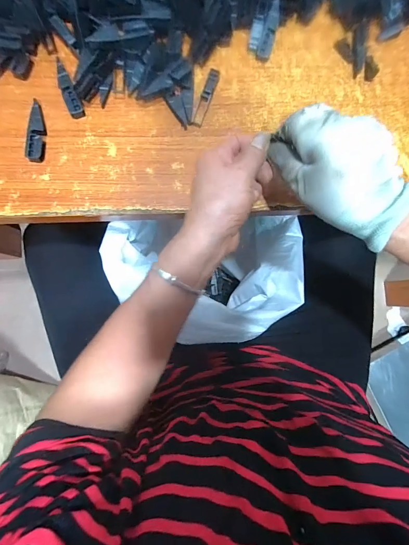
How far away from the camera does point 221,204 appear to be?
0.253 meters

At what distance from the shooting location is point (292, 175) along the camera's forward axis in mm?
267

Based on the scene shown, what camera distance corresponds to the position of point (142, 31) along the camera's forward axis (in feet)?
1.068

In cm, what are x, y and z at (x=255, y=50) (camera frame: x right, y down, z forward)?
(6.0, -26.2, 35.4)

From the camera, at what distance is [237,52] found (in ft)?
1.192

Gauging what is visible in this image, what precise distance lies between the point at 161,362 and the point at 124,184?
0.197m

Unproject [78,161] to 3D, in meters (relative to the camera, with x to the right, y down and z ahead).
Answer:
(-0.139, -0.123, 0.333)

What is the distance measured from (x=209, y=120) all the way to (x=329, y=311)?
13.42 inches

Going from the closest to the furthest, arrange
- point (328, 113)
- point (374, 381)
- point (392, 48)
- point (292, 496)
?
point (292, 496) < point (328, 113) < point (392, 48) < point (374, 381)

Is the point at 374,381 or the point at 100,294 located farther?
the point at 374,381

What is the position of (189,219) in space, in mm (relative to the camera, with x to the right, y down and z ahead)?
(-13, -46, 259)

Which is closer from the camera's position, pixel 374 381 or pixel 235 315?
pixel 235 315

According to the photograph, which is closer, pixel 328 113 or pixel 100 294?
pixel 328 113

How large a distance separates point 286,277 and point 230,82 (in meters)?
0.280

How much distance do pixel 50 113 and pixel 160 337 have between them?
27.9 cm

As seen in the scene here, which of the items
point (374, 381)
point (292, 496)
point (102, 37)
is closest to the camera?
point (292, 496)

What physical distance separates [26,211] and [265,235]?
416 mm

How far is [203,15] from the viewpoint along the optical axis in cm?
32.2

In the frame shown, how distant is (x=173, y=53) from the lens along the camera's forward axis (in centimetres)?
33.8

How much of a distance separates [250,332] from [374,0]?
0.445 m

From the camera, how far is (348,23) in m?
0.375

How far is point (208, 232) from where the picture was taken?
253 millimetres

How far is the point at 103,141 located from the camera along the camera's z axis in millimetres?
338
